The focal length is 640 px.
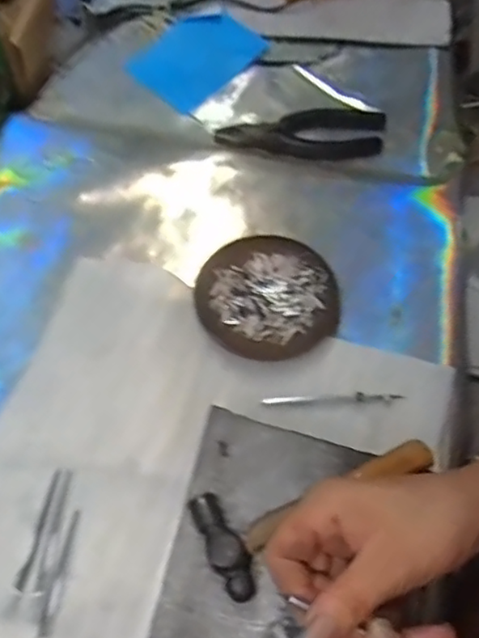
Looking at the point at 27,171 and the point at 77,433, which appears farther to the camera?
the point at 27,171

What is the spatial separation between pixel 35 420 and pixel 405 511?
29.4 centimetres

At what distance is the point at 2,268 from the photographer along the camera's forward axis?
21.64 inches

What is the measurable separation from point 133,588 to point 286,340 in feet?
0.72

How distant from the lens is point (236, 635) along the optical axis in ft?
1.21

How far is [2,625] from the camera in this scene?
0.41 m

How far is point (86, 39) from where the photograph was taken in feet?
2.29

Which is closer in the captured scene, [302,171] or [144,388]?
[144,388]

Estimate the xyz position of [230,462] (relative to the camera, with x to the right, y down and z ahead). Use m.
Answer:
(-0.006, 0.094, 0.414)

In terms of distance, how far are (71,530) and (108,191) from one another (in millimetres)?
302

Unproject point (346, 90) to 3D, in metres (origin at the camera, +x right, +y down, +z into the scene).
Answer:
(0.112, -0.240, 0.683)

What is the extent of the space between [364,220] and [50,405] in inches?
12.30

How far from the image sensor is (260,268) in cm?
54.3

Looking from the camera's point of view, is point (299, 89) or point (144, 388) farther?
point (299, 89)

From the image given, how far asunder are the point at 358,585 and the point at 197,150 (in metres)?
0.44

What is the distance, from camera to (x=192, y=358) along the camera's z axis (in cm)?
50.0

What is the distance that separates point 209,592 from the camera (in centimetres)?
37.8

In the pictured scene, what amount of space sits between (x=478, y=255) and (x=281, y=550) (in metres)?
1.18

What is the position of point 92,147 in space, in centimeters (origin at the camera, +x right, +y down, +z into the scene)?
(-14.0, -16.3, 60.5)

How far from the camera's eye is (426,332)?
0.52 metres

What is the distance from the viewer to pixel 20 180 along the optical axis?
1.950ft

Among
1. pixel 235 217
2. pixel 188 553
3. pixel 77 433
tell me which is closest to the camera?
pixel 188 553

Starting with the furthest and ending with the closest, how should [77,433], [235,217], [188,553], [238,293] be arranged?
1. [235,217]
2. [238,293]
3. [77,433]
4. [188,553]
